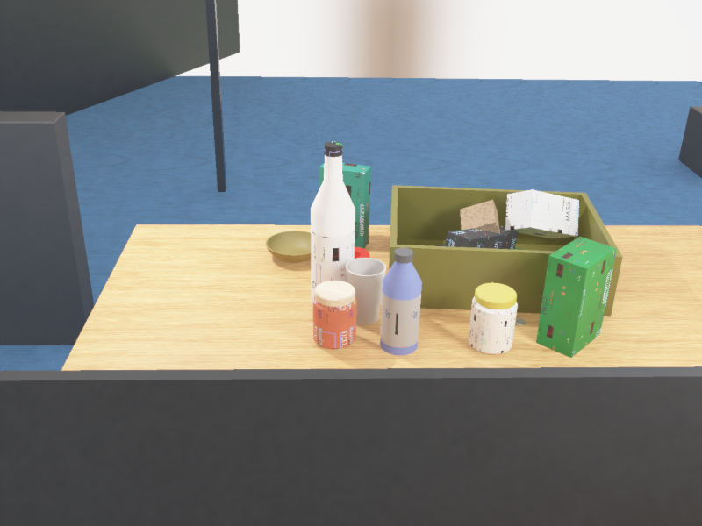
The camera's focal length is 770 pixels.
(1) Compute the depth of the bottle located at (x=332, y=223) in camera coordinates. Round it.
Solution: Roughly 4 feet from the viewpoint.
(2) Compute the depth of the cup located at (x=366, y=287) in camera coordinates. Round it.
Solution: Roughly 4 feet from the viewpoint.
(3) Compute the depth of the spot at pixel (x=534, y=246) in camera coordinates. Round it.
Solution: Roughly 5 feet from the viewpoint.
(4) Compute the depth of the jar located at (x=492, y=318) in camera coordinates. Round it.
Solution: Roughly 4 feet from the viewpoint.
(5) Compute the depth of the box located at (x=542, y=214) in camera coordinates. Round it.
Solution: Roughly 5 feet from the viewpoint.
